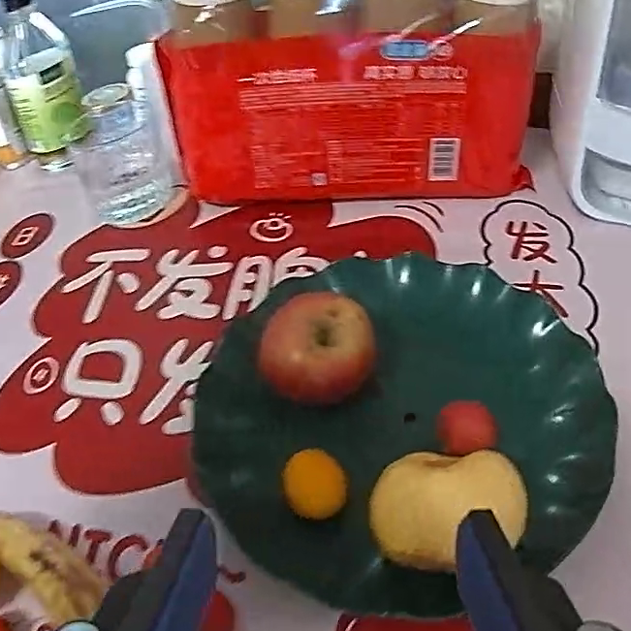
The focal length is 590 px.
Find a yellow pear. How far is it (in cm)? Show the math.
Position in the image: (421, 495)
Edges: (369, 513), (526, 508)
Apparent span = √((526 - 369)² + (513 - 508)²) = 157 px
Real span ≈ 7.0 cm
Depth = focal length · real span / apparent span = 590 · 7.0 / 157 = 26.3 cm
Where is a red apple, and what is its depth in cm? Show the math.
Position in the image: (319, 337)
Edges: (258, 348), (375, 348)
Apparent span = 375 - 258 = 117 px
Real span ≈ 6.4 cm
Depth = focal length · real span / apparent span = 590 · 6.4 / 117 = 32.3 cm
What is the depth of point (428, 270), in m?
0.39
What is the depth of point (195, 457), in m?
0.31
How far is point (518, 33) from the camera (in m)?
0.36
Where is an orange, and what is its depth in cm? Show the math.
Position in the image: (313, 478)
Edges: (315, 449), (315, 520)
Apparent span = 520 - 449 = 71 px
Real span ≈ 3.6 cm
Depth = focal length · real span / apparent span = 590 · 3.6 / 71 = 29.9 cm
